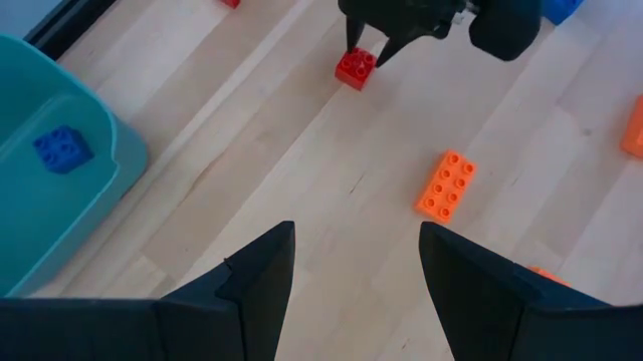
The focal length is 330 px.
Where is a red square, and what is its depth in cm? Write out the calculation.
Pixel: (356, 65)
Edges: (345, 83), (364, 50)
Apparent size = √((364 - 345)² + (83 - 50)²) = 38 px
Actual size ≈ 3.7 cm
Distance = focal length · actual size / apparent size = 330 · 3.7 / 38 = 32.1 cm
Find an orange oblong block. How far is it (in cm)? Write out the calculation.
Pixel: (449, 181)
Edges: (430, 178), (461, 196)
Apparent size = √((461 - 430)² + (196 - 178)²) = 36 px
Actual size ≈ 3.3 cm
Distance = focal length · actual size / apparent size = 330 · 3.3 / 36 = 30.2 cm
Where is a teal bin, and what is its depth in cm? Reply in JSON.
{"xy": [56, 205], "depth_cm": 30.3}
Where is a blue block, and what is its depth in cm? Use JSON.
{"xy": [63, 150], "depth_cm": 28.8}
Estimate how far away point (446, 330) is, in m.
0.088
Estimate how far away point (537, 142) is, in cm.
33.5
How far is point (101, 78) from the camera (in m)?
0.323
